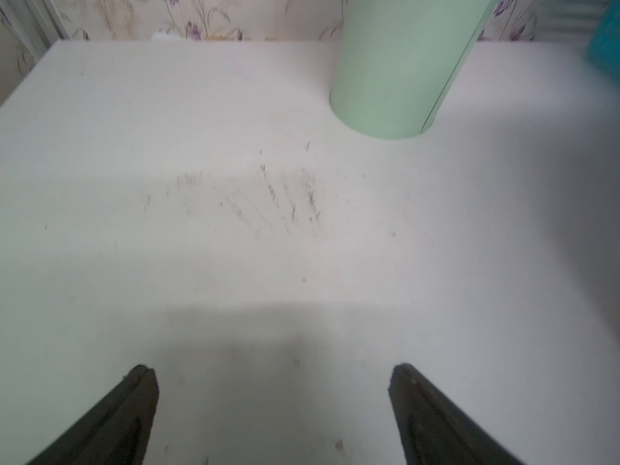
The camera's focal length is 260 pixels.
Input: How far should the end effector advance along its axis to be level with the cup near (391, 73)?
Output: Something like 16.5 centimeters.
Input: Left or right: which way must the jaws travel to line up with the cup near (391, 73)?
Output: I'm going with right.
Input: Tell me the up/down offset of the cup near (391, 73) relative to the end effector's line of sight in the wrist image.
Output: 9.8 centimeters up relative to the gripper axis.
